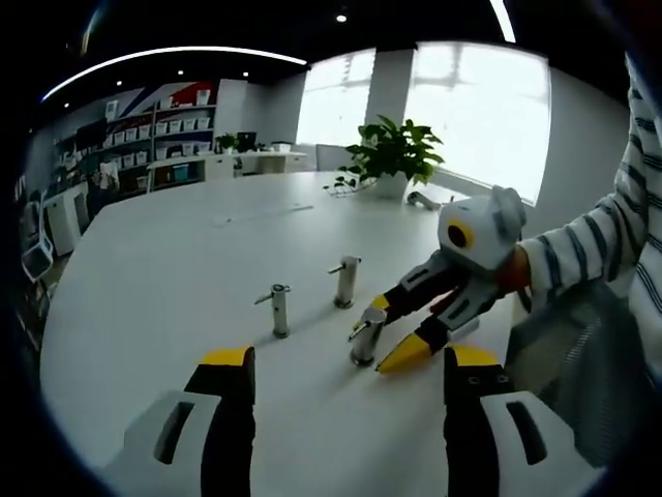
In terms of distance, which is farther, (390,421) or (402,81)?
(402,81)

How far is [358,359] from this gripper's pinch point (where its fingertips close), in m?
0.099

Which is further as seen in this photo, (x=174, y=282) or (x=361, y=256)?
(x=361, y=256)

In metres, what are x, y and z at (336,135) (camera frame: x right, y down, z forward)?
(-0.159, -1.998, 3.321)

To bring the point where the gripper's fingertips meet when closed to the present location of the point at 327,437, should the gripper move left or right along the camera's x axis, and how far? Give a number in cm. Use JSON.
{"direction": "left", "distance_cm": 1.9}

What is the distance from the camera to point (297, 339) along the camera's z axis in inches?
8.70

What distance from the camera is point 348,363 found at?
0.202m

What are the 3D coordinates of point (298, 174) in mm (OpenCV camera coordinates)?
(-278, -460, 1198)

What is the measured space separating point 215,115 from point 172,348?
5461 mm

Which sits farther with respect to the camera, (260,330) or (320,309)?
(320,309)

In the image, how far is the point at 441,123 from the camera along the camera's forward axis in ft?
6.943

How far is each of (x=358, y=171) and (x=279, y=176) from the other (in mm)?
480

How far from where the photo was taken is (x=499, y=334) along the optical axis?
254 millimetres

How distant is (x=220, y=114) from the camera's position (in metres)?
3.743

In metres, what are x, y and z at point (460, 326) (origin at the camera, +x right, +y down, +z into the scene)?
(0.101, 0.064, 0.167)

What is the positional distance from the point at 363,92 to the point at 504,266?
357.0cm

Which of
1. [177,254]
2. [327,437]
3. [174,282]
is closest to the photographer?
[327,437]

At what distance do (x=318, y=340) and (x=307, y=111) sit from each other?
4.528 meters

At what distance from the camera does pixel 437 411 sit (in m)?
0.155

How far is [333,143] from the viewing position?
3411mm

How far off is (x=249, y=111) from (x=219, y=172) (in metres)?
3.247

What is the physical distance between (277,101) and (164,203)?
16.782 feet

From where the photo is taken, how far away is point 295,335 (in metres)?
0.224

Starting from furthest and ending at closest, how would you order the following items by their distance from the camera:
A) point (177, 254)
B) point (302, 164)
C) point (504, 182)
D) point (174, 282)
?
point (302, 164) > point (504, 182) > point (177, 254) > point (174, 282)

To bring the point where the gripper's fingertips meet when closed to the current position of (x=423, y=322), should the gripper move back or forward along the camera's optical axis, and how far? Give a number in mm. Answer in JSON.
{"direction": "forward", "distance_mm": 69}

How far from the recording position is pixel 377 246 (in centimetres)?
46.0

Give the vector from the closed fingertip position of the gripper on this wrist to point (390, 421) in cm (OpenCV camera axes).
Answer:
(3.5, 8.8, 3.2)
